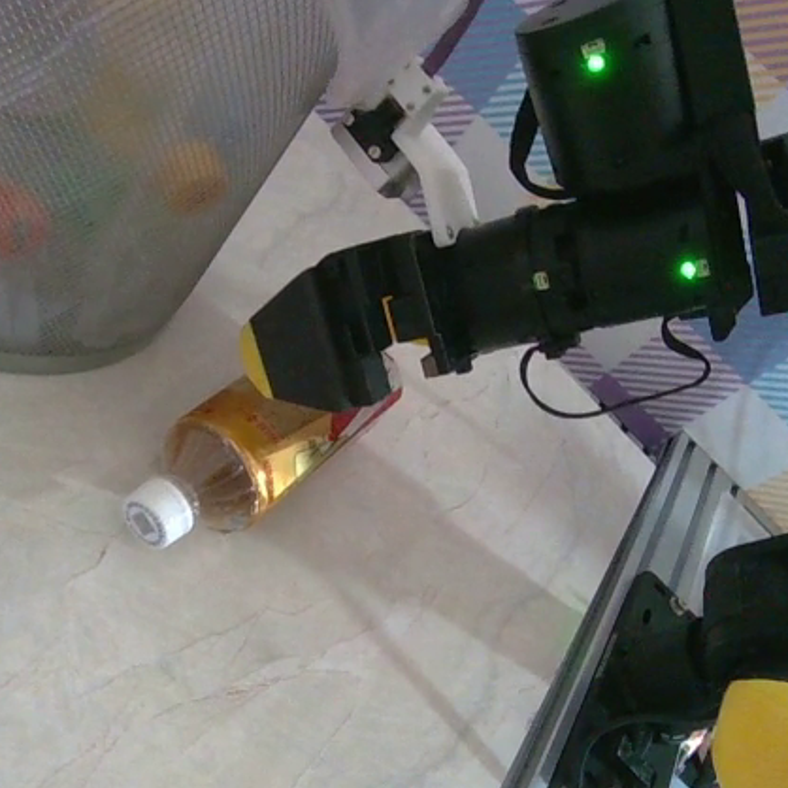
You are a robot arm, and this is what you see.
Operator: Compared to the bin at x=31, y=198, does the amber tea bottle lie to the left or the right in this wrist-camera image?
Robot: right
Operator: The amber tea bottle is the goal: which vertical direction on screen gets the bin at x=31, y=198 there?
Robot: down
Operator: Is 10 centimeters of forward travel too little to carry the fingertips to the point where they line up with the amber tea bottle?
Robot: yes
